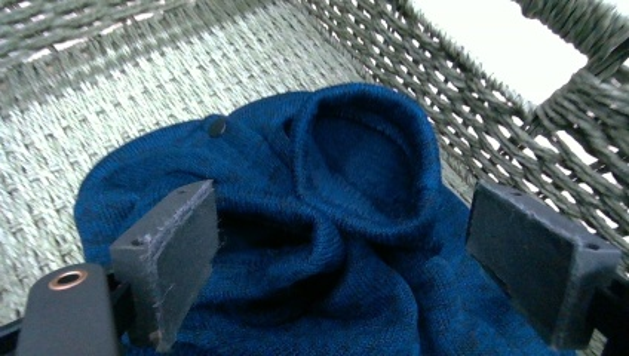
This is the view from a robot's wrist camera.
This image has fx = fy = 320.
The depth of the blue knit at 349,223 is 12.3 cm.
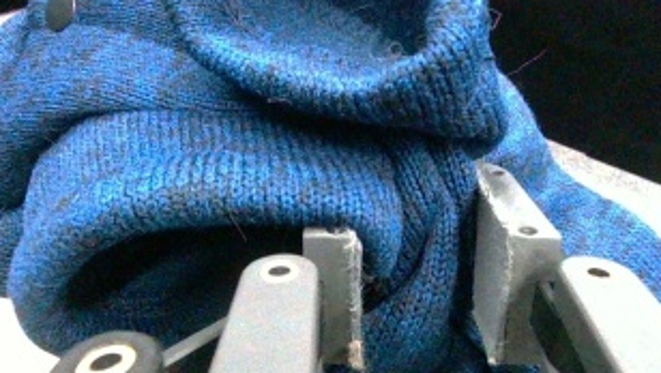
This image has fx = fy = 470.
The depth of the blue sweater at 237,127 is 8.4 cm.
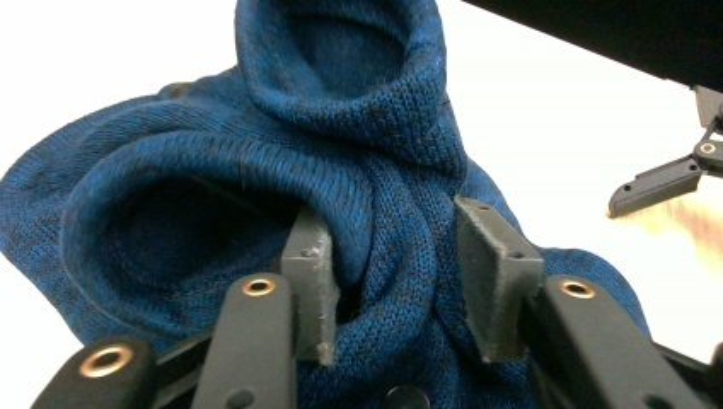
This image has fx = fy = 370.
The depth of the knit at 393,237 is 9.9 cm.
